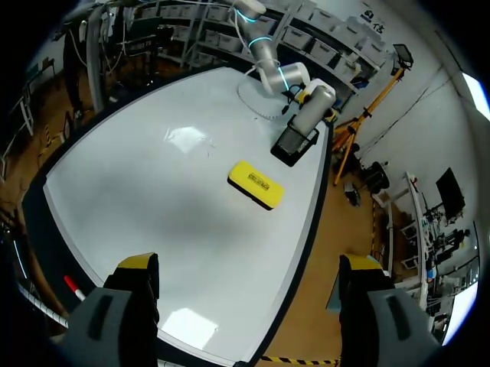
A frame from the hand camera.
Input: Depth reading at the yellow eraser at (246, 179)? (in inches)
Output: ~12.1 inches
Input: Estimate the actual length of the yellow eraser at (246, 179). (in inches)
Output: ~4.4 inches
